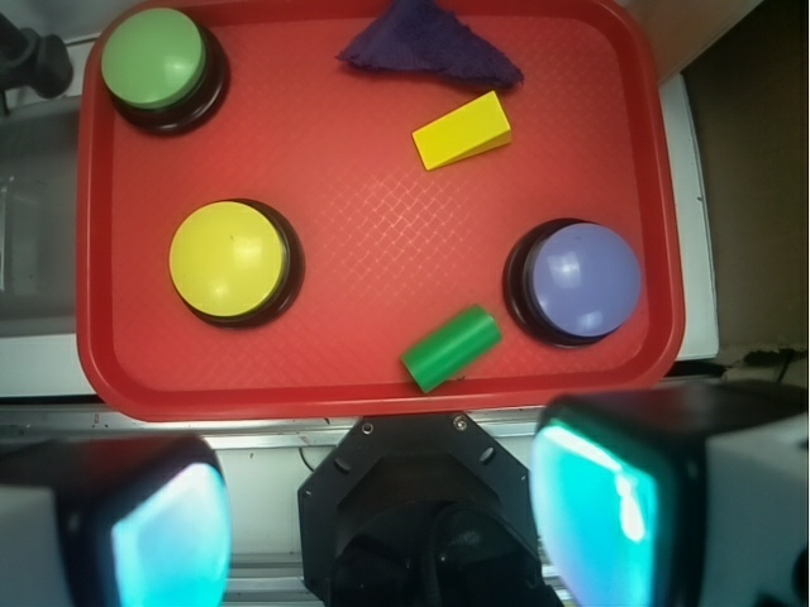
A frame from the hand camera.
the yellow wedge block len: 2.4 inches
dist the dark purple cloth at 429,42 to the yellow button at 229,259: 7.7 inches
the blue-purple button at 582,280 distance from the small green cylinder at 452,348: 3.4 inches
